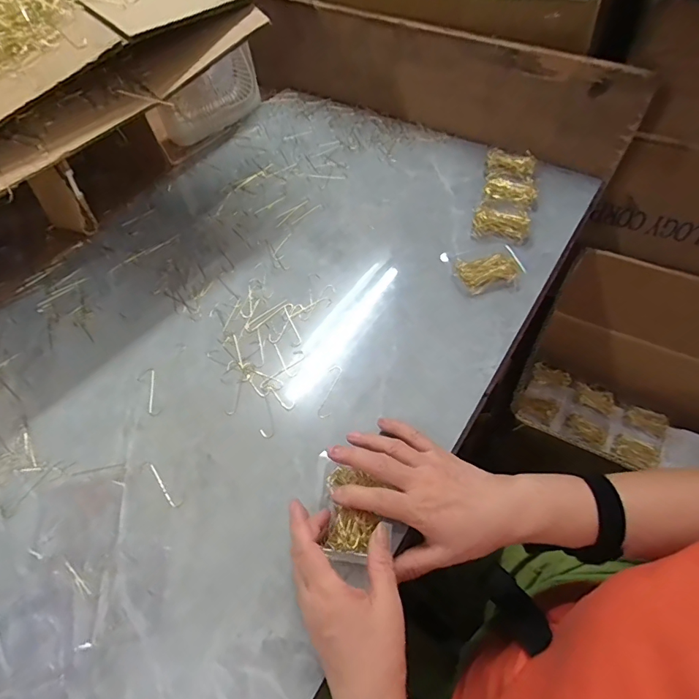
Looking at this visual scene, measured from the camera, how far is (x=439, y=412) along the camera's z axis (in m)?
0.457

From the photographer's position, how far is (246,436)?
0.443 metres

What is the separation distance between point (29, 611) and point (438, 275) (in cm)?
53.5

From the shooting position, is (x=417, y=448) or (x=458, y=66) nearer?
(x=417, y=448)

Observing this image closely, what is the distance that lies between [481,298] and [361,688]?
40.8 cm

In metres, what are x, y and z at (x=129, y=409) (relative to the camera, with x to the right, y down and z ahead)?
(-0.241, 0.066, 0.471)

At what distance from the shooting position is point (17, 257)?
60.5cm

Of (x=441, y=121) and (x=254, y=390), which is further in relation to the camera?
(x=441, y=121)

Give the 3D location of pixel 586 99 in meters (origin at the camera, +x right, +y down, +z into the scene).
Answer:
(0.320, -0.338, 0.580)

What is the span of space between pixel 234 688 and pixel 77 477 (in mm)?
249

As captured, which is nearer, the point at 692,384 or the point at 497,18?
the point at 497,18

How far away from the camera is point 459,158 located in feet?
2.262

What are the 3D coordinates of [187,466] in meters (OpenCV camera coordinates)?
(-0.161, 0.117, 0.429)

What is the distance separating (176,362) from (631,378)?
2.627 ft

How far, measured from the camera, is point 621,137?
0.608 metres

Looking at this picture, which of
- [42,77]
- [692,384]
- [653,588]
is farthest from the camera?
[692,384]

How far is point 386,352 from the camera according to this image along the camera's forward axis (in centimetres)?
48.9

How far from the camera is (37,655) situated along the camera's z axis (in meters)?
0.348

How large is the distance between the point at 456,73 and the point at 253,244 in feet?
1.424

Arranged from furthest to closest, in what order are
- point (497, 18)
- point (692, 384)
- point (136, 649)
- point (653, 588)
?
point (692, 384)
point (497, 18)
point (136, 649)
point (653, 588)

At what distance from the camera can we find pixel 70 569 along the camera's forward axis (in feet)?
1.256

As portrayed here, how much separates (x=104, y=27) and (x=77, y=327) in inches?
13.09

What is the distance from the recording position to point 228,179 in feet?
2.306
